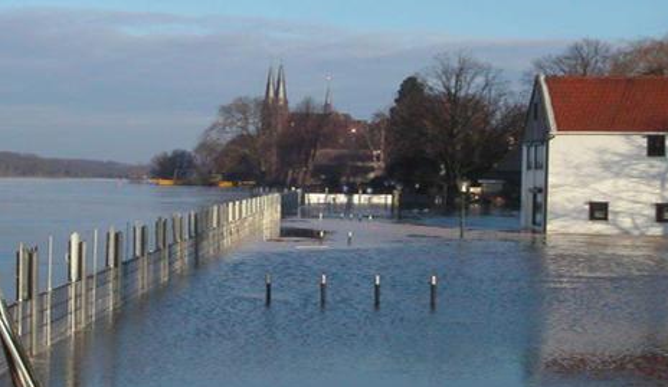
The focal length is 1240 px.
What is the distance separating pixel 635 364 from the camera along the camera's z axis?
17160 millimetres

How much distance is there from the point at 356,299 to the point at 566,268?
34.9 ft

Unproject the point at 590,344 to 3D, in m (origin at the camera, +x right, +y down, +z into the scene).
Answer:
(3.90, 2.29, 19.20)

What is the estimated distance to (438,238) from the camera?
46830mm

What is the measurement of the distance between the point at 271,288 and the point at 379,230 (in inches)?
978

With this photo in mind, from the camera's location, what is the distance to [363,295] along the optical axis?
26193 mm

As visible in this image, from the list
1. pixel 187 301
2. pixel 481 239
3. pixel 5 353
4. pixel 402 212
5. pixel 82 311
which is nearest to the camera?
pixel 5 353

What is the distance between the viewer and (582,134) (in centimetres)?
4932

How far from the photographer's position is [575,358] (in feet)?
57.8

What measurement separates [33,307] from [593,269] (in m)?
20.7

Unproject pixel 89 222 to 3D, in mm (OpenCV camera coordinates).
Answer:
(-12110, 1430, 61365)

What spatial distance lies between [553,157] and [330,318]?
1164 inches

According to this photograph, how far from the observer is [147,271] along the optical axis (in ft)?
90.6

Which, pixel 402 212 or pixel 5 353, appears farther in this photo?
pixel 402 212

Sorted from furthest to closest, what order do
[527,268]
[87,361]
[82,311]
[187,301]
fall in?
[527,268]
[187,301]
[82,311]
[87,361]

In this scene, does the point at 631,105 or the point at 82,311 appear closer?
the point at 82,311

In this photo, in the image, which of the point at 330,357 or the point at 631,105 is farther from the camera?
the point at 631,105

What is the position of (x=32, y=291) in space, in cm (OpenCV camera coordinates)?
(-402, 130, 1648)

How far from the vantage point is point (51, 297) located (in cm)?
1766

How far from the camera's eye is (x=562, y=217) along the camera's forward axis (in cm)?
4991

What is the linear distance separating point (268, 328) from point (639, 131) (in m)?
31.6

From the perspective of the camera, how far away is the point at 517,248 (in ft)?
137

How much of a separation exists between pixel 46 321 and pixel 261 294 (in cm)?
925
